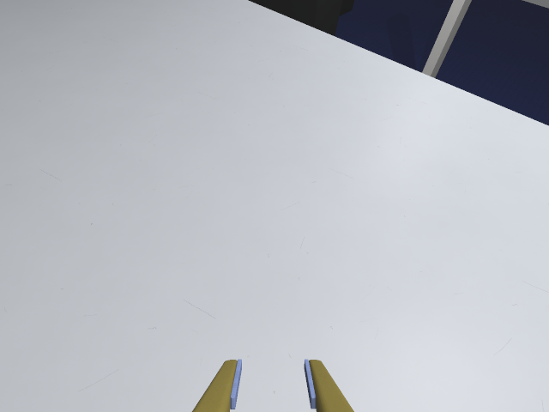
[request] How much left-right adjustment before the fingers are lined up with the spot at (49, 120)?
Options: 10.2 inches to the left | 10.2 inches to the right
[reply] 10.2 inches to the left
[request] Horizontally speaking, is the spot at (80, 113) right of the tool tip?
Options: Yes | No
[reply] No
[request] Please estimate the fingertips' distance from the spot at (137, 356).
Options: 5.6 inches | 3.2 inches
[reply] 5.6 inches
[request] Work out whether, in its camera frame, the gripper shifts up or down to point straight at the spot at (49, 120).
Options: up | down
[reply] up
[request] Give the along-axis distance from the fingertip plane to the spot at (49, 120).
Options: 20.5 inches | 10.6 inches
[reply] 10.6 inches
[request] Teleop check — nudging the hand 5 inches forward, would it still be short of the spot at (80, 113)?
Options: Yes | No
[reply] Yes
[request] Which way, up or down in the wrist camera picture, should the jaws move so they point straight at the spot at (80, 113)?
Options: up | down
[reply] up
